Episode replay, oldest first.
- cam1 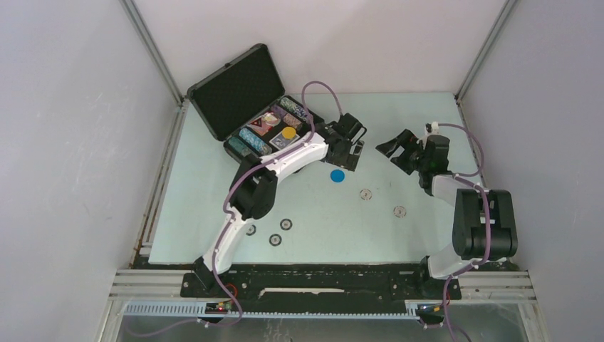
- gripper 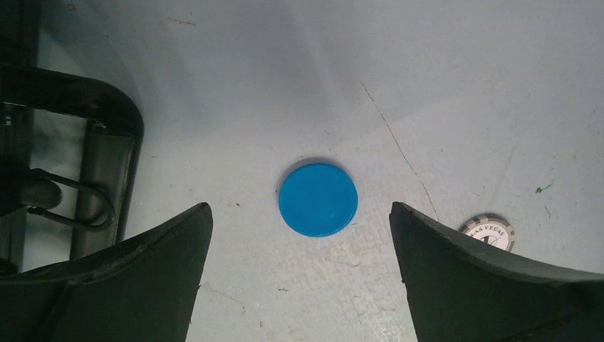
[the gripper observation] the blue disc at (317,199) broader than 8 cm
No.

